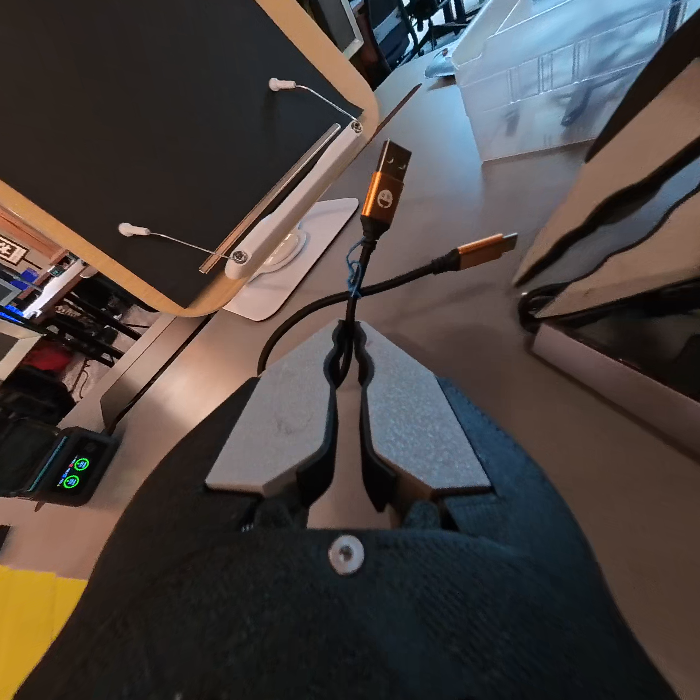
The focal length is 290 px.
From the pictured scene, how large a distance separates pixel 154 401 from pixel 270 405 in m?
0.379

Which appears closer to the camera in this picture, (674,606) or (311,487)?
(311,487)

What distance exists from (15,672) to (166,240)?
0.915 feet

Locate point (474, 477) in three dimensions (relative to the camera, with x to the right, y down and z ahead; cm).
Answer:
(2.8, 2.9, 6.6)

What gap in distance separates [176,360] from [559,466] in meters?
0.443

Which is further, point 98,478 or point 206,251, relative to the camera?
point 98,478

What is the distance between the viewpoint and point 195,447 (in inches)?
2.87

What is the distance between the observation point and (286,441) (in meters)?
0.074

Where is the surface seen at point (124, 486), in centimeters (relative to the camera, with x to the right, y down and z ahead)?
(-23.9, 14.5, 31.1)

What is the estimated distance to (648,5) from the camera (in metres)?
0.184

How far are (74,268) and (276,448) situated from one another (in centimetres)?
257.9

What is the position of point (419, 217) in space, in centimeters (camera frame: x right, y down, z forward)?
(7.6, -14.7, 32.4)

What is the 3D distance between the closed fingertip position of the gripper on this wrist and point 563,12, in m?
0.266

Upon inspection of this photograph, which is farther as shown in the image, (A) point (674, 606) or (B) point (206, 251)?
(B) point (206, 251)

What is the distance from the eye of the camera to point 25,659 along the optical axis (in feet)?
0.517

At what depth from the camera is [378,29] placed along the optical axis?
206.8 cm

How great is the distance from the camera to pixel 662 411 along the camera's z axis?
0.430 ft

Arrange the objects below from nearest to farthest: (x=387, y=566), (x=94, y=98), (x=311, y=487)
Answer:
(x=387, y=566) < (x=311, y=487) < (x=94, y=98)

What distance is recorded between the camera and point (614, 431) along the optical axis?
145mm

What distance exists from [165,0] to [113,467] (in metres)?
0.473

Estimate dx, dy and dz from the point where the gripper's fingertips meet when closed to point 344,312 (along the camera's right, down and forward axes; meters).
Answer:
(-0.005, -0.023, 0.144)

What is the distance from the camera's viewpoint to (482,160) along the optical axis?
1.052ft

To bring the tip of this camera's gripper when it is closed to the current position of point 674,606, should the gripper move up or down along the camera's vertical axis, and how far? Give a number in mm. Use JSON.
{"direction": "down", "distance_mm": 110}

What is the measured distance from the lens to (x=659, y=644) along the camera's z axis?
0.106 m

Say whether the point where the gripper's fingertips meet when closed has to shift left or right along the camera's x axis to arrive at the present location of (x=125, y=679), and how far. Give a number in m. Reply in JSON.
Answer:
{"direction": "left", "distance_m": 0.029}

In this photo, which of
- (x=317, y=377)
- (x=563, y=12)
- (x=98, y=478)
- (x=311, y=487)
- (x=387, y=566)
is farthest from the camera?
(x=98, y=478)

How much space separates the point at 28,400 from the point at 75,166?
198.3 cm
